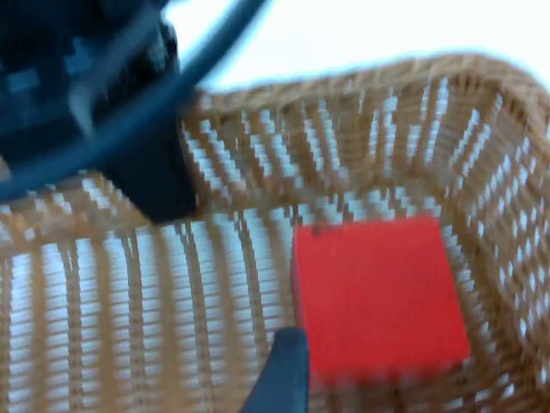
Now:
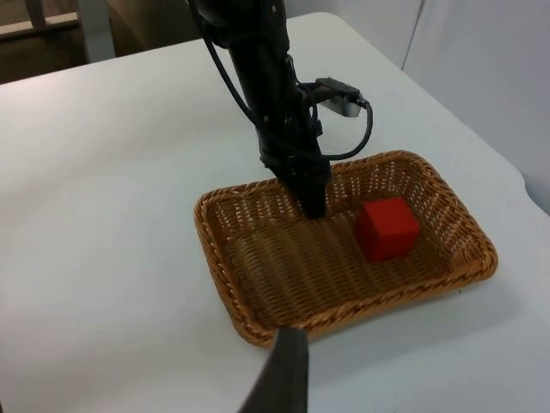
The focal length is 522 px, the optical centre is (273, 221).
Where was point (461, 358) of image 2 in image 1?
out of view
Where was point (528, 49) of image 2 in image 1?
out of view
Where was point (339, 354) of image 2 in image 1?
out of view
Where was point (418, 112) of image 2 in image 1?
out of view
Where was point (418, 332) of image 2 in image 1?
out of view
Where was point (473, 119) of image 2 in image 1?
out of view
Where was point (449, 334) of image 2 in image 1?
out of view
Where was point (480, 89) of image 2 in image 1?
out of view
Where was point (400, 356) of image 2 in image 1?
out of view
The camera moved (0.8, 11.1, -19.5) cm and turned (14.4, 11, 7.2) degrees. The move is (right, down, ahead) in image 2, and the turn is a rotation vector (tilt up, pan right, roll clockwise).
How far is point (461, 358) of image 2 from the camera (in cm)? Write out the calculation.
In image 1: out of view, so can't triangulate
Estimated depth ≈ 55.2 cm
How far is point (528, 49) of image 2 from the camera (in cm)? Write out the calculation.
In image 1: out of view, so can't triangulate
Estimated depth ≈ 66.4 cm
